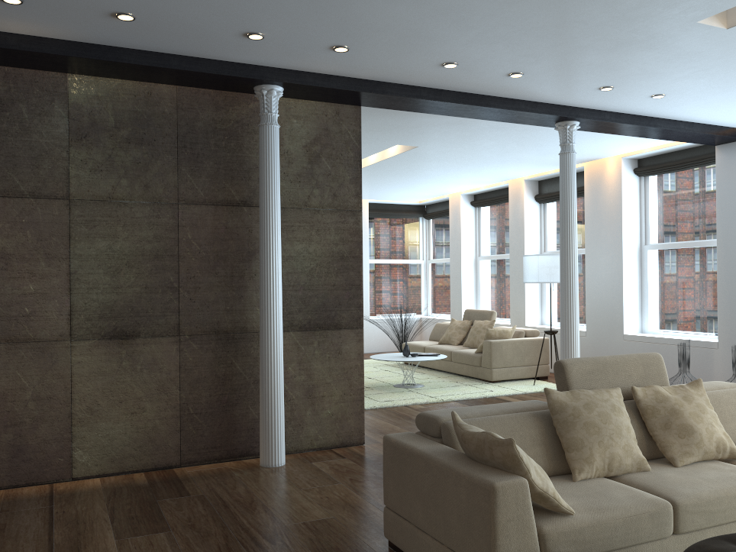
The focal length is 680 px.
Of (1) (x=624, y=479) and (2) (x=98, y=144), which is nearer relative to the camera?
(1) (x=624, y=479)

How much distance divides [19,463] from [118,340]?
1.04m

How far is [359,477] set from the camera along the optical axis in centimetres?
482

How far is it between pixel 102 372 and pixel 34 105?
1942 mm

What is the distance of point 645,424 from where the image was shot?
3.76m

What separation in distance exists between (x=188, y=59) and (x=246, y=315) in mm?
1955

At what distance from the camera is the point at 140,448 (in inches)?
198

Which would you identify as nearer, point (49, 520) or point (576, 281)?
point (49, 520)

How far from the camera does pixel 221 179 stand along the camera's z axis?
209 inches

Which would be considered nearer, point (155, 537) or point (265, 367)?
point (155, 537)

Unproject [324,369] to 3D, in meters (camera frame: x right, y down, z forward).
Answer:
(-0.37, 0.78, 5.64)

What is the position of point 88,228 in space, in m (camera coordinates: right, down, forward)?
(-2.01, -0.34, 4.89)

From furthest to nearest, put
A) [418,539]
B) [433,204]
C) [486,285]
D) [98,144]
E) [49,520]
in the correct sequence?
[433,204], [486,285], [98,144], [49,520], [418,539]

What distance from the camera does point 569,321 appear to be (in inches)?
251

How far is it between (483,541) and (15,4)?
3764 mm

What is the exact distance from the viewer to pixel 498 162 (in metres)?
9.14

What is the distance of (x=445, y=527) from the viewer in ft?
9.78

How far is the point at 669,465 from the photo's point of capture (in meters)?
3.60

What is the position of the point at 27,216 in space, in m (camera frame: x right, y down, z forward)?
(-2.36, -0.41, 4.73)

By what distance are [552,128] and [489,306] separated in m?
5.48

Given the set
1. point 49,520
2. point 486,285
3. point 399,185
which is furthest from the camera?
point 486,285

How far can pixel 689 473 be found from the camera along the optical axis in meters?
3.45

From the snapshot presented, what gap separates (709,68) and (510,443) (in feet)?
12.7
